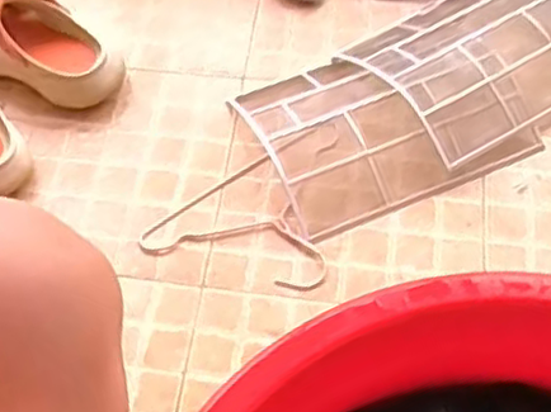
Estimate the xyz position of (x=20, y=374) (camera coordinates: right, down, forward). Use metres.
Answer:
(-0.091, 0.060, 0.295)

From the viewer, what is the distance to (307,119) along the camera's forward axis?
1002 millimetres

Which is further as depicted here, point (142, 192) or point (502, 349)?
point (142, 192)

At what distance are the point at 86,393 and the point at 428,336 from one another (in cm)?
21.0

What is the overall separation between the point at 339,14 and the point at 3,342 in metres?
0.910

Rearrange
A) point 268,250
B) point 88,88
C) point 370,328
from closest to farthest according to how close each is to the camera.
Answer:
point 370,328
point 268,250
point 88,88

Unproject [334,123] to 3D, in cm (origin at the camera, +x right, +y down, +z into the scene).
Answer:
(7.1, -9.9, 100.8)

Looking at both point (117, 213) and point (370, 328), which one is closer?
point (370, 328)

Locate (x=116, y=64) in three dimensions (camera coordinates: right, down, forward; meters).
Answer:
(-0.203, -0.181, 1.052)

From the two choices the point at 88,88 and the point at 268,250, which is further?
the point at 88,88

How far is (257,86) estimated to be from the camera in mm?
1079

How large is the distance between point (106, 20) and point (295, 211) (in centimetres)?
40.6

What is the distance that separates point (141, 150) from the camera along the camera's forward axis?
1.044m

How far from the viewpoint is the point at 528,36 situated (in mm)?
1040

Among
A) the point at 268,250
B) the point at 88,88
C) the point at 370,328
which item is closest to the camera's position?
the point at 370,328

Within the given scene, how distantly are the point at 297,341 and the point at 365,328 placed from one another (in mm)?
36

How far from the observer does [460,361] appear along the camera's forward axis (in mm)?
480

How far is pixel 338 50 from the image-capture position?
1.086 m

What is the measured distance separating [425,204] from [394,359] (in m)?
0.530

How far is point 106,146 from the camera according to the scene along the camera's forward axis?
105.1 cm

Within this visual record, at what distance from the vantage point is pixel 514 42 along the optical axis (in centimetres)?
103.4

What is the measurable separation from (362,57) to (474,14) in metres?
0.157

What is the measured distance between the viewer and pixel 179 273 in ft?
3.090
